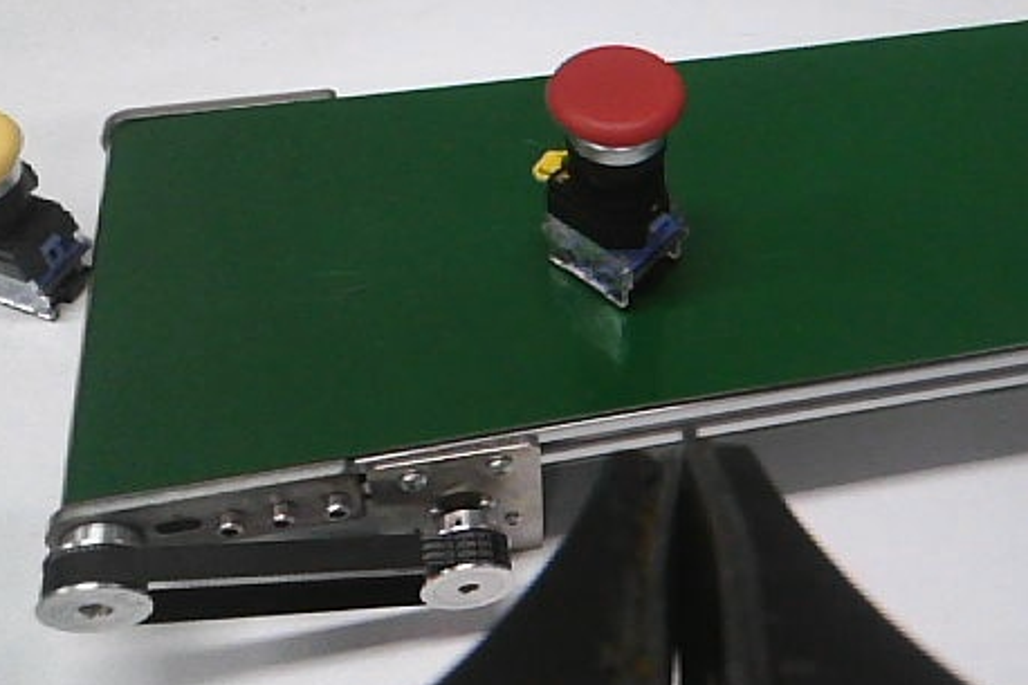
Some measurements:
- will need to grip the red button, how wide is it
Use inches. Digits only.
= 1.4
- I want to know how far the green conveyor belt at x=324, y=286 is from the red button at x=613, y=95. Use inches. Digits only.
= 4.7
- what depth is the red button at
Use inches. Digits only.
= 11.6
